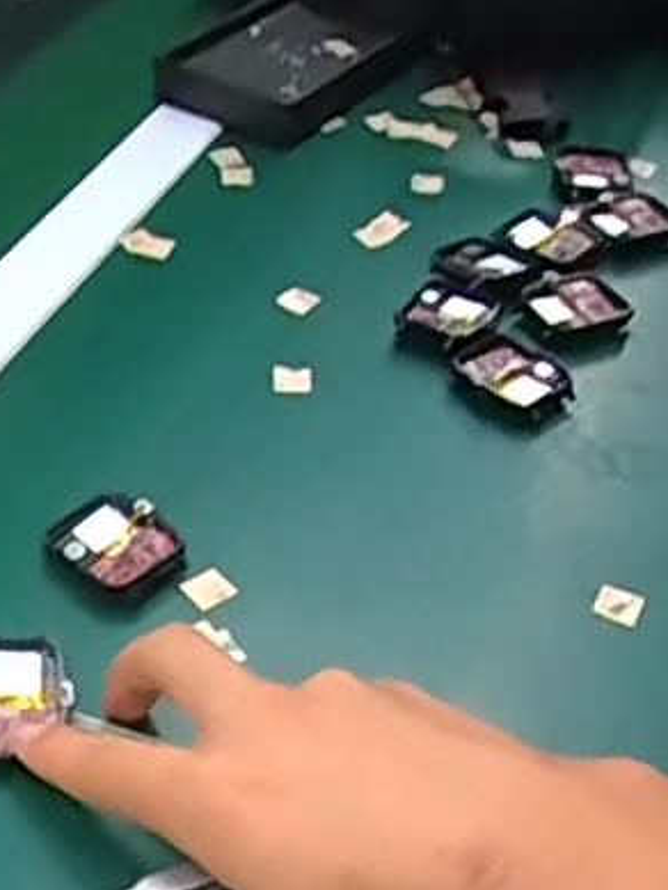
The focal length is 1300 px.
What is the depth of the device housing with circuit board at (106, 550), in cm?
45.7
